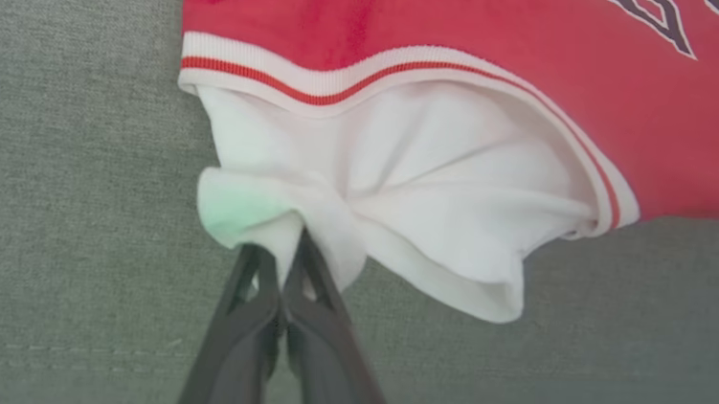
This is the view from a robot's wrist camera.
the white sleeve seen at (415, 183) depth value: 14.2 cm
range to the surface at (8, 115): 12.3 cm
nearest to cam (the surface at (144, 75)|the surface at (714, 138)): The surface at (144, 75)
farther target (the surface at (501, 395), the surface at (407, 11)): The surface at (501, 395)
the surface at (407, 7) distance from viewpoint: 14.9 cm
